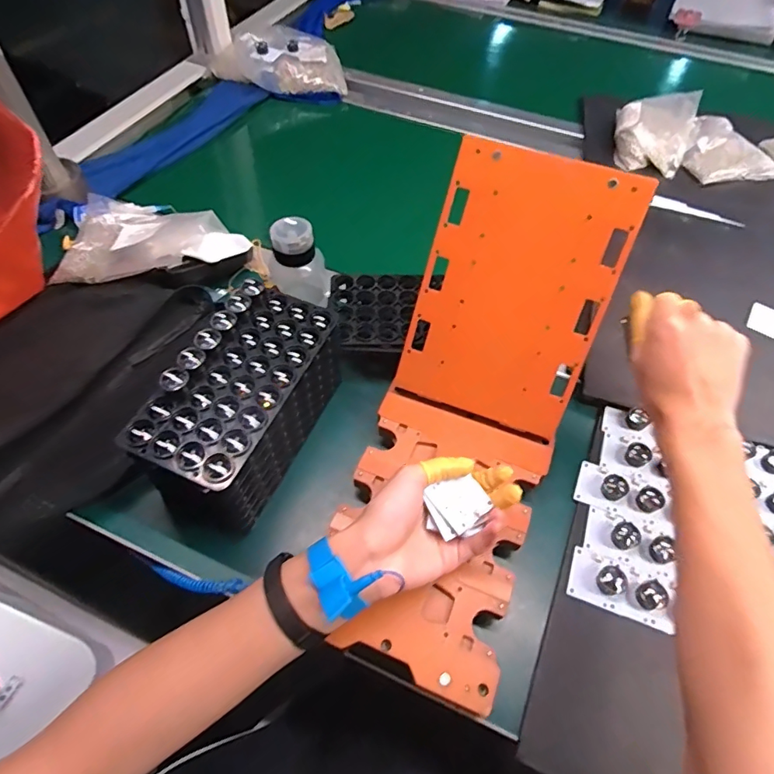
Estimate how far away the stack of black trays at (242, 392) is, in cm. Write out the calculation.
Opposite edges: (309, 303), (174, 516)
Actual size ≈ 23.5 cm
Size in pixels = √((309 − 174)² + (516 − 303)²) = 252 px
Focal length ≈ 490 px
Distance = focal length × actual size / size in pixels = 490 × 23.5 / 252 = 45.7 cm
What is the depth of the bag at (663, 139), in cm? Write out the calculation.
Opposite edges: (614, 127), (694, 127)
Actual size ≈ 13.0 cm
Size in pixels = 694 − 614 = 80 px
Distance = focal length × actual size / size in pixels = 490 × 13.0 / 80 = 79.6 cm
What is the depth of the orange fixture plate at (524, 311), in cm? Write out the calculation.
Opposite edges: (565, 158), (472, 420)
Actual size ≈ 24.9 cm
Size in pixels = √((565 − 472)² + (420 − 158)²) = 278 px
Distance = focal length × actual size / size in pixels = 490 × 24.9 / 278 = 43.9 cm
